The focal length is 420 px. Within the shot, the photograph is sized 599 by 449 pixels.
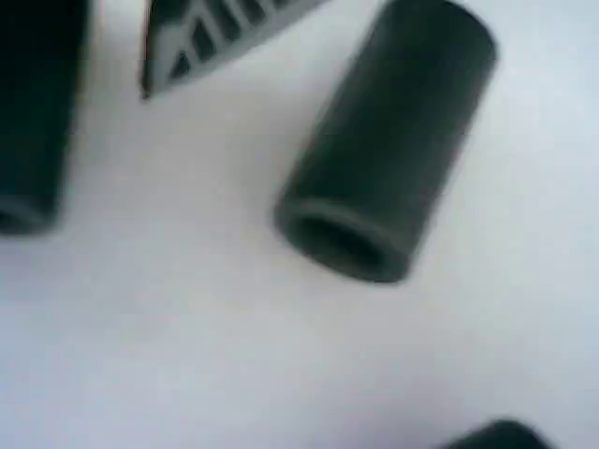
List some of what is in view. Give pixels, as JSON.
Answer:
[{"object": "sleeve", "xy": [388, 140]}]

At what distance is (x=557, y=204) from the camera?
5.29 inches

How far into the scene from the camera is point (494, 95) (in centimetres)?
12.9
